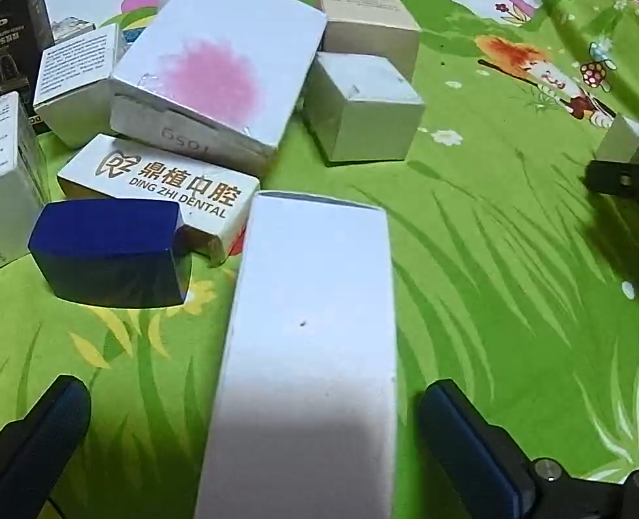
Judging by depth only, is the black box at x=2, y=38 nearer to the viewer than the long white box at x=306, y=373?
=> No
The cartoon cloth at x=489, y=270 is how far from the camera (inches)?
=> I'd say 5.6 in.
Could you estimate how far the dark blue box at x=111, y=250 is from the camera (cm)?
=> Looks like 10.0 cm.
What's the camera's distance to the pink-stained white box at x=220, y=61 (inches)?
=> Somewhere near 4.9 in.
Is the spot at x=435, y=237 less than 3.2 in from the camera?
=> No
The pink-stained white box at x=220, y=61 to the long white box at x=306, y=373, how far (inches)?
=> Roughly 4.1 in in a straight line.
